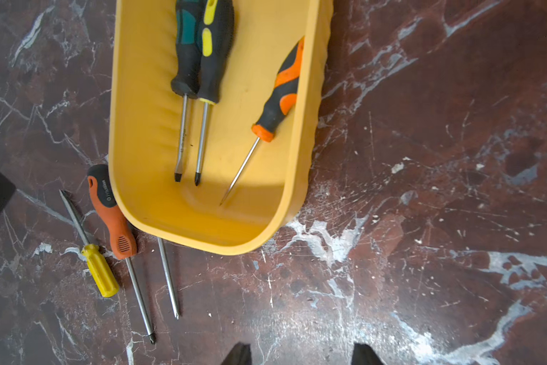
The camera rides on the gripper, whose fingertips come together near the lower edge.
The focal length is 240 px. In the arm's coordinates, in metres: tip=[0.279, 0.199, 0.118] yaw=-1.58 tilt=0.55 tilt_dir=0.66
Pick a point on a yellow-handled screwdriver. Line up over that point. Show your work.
Yellow-handled screwdriver: at (97, 265)
Where the gripper would land: (349, 276)
Error right in the picture ~ -0.301 m
Error up in the picture ~ -0.014 m, ignoring height (the point only appears above the landing spot because of the viewpoint)
Picture right, in the arm's axes = (cos(yaw), sin(yaw)) = (cos(-1.58), sin(-1.58)) = (-0.009, -1.000)
Picture up, in the arm's axes = (-sin(yaw), cos(yaw)) = (1.000, -0.009)
Move = error right * picture right + error up * picture up = -0.301 * (-0.009, -1.000) + (-0.014) * (1.000, -0.009) = (-0.011, 0.301) m
New position = tip + move = (0.279, 0.199) + (-0.011, 0.301) = (0.268, 0.500) m
Distance to move = sqrt((-0.011)**2 + 0.301**2) = 0.301 m
Lined up already (within 0.02 m)? 0.301 >= 0.02, so no
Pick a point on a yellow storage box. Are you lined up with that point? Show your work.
Yellow storage box: at (173, 210)
Where the gripper would land: (349, 276)
Error right in the picture ~ -0.153 m
Error up in the picture ~ 0.051 m
Picture right, in the arm's axes = (cos(yaw), sin(yaw)) = (cos(-1.58), sin(-1.58)) = (-0.009, -1.000)
Picture up, in the arm's axes = (-sin(yaw), cos(yaw)) = (1.000, -0.009)
Move = error right * picture right + error up * picture up = -0.153 * (-0.009, -1.000) + 0.051 * (1.000, -0.009) = (0.052, 0.153) m
New position = tip + move = (0.279, 0.199) + (0.052, 0.153) = (0.331, 0.352) m
Distance to move = sqrt(0.052**2 + 0.153**2) = 0.162 m
Lined up (within 0.02 m)? 0.162 >= 0.02, so no
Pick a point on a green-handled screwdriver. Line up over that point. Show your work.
Green-handled screwdriver: at (183, 90)
Where the gripper would land: (349, 276)
Error right in the picture ~ -0.147 m
Error up in the picture ~ 0.153 m
Picture right, in the arm's axes = (cos(yaw), sin(yaw)) = (cos(-1.58), sin(-1.58)) = (-0.009, -1.000)
Picture up, in the arm's axes = (-sin(yaw), cos(yaw)) = (1.000, -0.009)
Move = error right * picture right + error up * picture up = -0.147 * (-0.009, -1.000) + 0.153 * (1.000, -0.009) = (0.154, 0.146) m
New position = tip + move = (0.279, 0.199) + (0.154, 0.146) = (0.433, 0.345) m
Distance to move = sqrt(0.154**2 + 0.146**2) = 0.212 m
Lined up already (within 0.02 m)? 0.212 >= 0.02, so no
